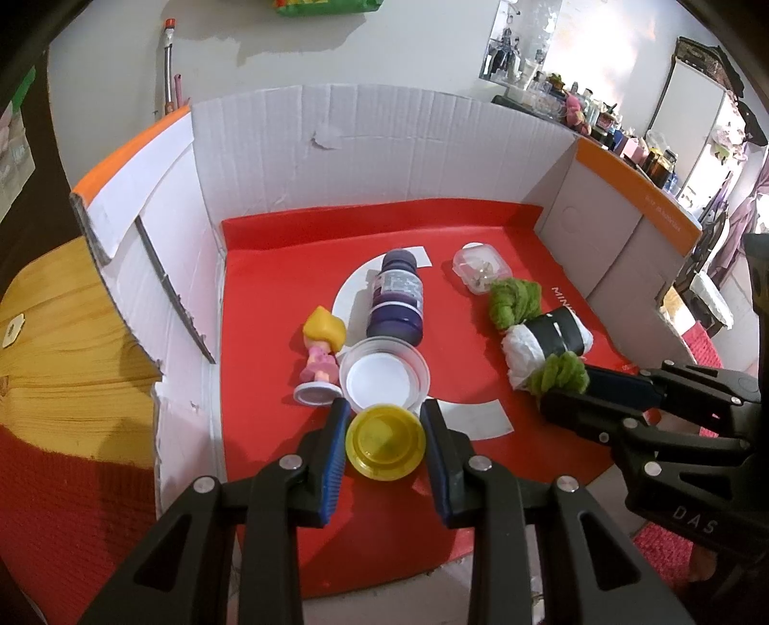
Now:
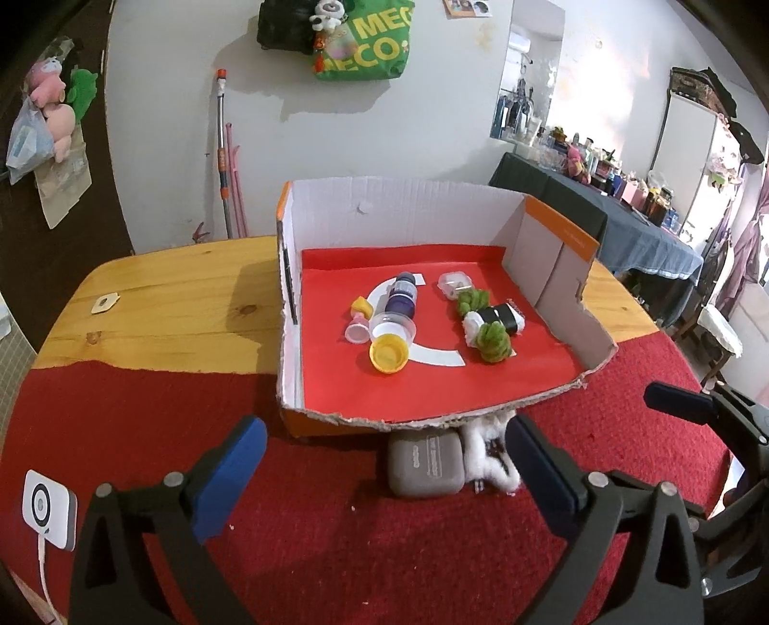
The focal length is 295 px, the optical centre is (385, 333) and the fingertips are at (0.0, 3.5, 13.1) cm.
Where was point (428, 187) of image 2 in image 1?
[438, 103]
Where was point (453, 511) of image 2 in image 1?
out of view
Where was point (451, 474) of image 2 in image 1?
out of view
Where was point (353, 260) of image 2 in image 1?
[311, 229]
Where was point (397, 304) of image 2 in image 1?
[390, 322]
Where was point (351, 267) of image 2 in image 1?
[307, 241]
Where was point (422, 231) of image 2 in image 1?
[425, 176]
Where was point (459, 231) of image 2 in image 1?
[483, 179]
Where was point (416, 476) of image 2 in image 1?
out of view
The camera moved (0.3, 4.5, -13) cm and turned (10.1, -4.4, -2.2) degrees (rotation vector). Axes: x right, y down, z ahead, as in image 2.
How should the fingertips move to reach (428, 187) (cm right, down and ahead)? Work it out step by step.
Match in image 1: (438, 103)
Lens distortion: too large to triangulate
Depth by eye: about 29.1 cm
Right of the camera: about 4.7 cm
Down from the camera: about -15.9 cm
Offset = (right, down, depth) - fingertips = (4.7, -15.9, 29.1) - (0.0, 3.5, 13.1) = (4.7, -19.4, 16.0) cm
If I closed now, would that point be between the fingertips? no
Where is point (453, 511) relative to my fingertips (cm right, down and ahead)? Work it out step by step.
Match in image 1: out of view, so can't triangulate
Depth by eye: about 16.3 cm
Right of the camera: about 4.5 cm
Down from the camera: about 11.6 cm
Offset = (right, down, depth) - fingertips = (4.5, 11.6, 16.3) - (0.0, 3.5, 13.1) = (4.5, 8.1, 3.2) cm
If I closed now, would that point be between the fingertips? no
